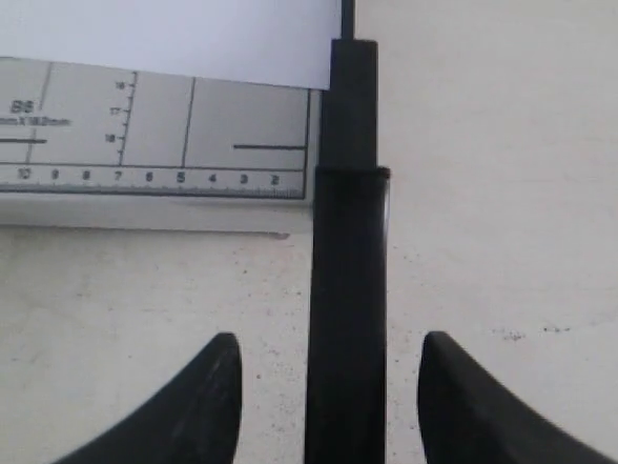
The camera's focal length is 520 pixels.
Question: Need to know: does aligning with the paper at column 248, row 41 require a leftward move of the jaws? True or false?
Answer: True

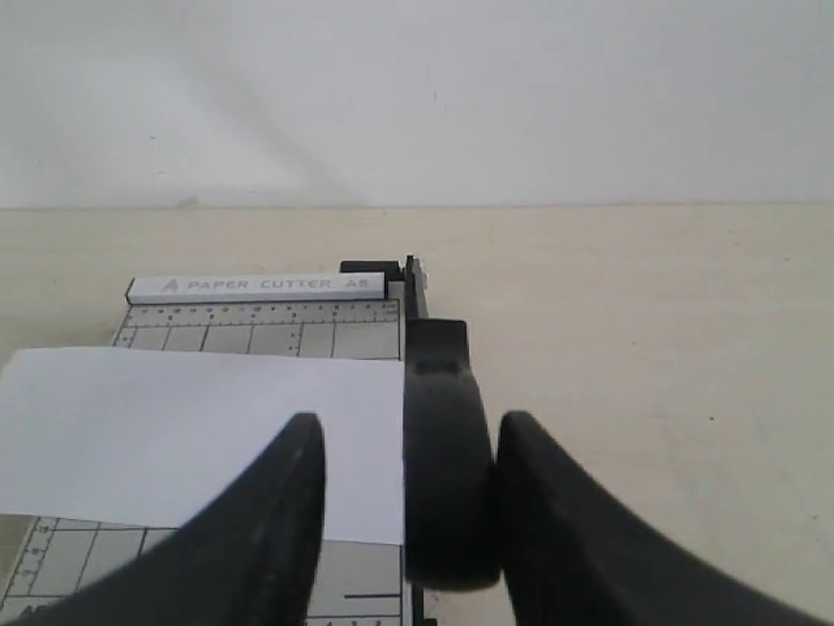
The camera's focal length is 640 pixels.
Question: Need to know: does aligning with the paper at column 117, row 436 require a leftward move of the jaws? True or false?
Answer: True

